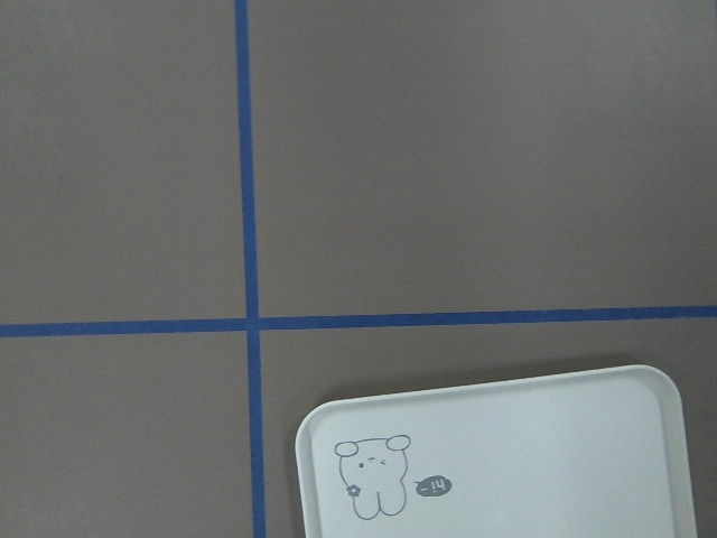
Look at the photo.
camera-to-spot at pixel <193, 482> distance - 40.6 cm
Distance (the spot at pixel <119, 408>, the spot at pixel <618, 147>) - 45.2 cm
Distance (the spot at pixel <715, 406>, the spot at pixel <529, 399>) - 15.8 cm
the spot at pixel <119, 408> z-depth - 40.4 cm
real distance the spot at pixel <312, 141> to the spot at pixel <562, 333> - 25.5 cm
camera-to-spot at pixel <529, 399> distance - 41.9 cm
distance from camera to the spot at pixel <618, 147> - 42.8 cm
